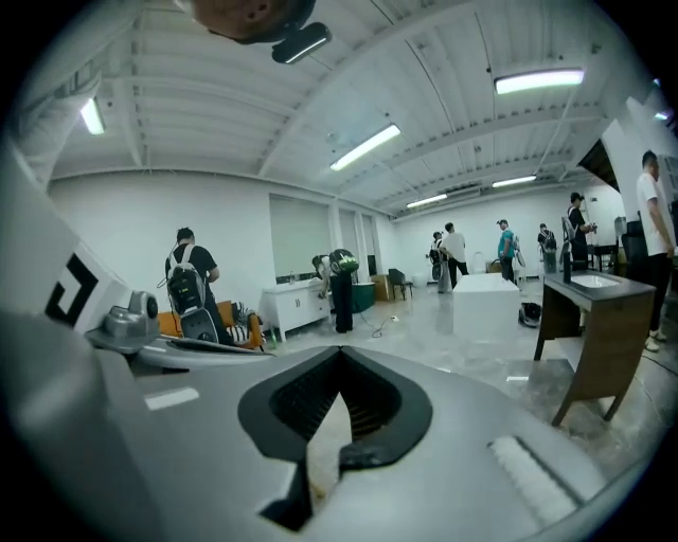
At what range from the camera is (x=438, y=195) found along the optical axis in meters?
3.929

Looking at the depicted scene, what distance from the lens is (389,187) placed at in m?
3.904

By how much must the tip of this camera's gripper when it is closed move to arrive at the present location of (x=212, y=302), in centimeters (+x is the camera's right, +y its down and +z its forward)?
(-122.5, 27.9, 117.9)

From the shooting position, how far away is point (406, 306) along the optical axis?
324.9 cm

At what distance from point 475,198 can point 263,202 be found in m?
5.382

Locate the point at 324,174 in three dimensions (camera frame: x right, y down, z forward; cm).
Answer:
(-32.1, -190.6, 298.0)

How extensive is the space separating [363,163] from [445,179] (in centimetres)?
229.3

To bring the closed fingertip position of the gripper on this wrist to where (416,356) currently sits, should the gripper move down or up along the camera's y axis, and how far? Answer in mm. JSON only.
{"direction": "down", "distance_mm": 857}

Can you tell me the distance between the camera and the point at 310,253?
3.428 metres

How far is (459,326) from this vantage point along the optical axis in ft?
5.169

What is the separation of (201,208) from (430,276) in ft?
20.739

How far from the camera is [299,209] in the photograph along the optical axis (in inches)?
129.11

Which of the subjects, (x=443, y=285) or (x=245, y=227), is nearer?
(x=245, y=227)

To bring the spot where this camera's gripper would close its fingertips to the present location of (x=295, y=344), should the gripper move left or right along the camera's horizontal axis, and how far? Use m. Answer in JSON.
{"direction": "left", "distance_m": 0.632}

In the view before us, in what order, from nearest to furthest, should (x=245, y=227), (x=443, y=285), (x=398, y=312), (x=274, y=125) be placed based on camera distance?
(x=274, y=125)
(x=245, y=227)
(x=398, y=312)
(x=443, y=285)

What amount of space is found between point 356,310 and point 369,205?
10.300 feet

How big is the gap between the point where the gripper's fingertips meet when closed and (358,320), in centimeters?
290.1

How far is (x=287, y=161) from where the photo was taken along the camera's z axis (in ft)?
7.794

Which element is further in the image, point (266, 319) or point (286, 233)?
point (286, 233)

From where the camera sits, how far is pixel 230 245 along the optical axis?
218.5cm

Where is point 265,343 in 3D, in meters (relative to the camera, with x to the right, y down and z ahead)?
(-1.119, 1.131, 2.134)

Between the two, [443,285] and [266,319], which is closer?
[266,319]

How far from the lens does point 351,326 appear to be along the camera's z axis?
2.398 metres

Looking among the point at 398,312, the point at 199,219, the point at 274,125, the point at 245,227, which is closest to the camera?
the point at 274,125

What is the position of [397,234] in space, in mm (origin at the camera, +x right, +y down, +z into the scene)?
(2059, -1200, 5517)

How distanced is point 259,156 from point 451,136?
10.098ft

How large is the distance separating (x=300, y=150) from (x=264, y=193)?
1.003 meters
